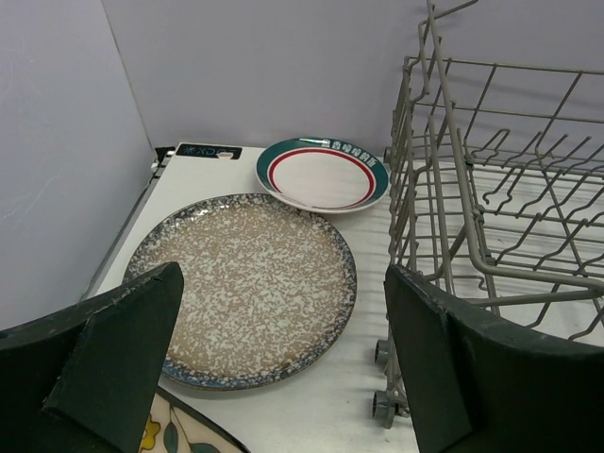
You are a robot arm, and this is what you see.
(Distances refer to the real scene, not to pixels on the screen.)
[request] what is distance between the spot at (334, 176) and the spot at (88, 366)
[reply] Somewhere around 518 mm.
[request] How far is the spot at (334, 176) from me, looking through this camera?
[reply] It's roughly 577 mm from the lens.
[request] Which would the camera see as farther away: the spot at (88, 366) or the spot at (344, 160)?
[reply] The spot at (344, 160), by depth.
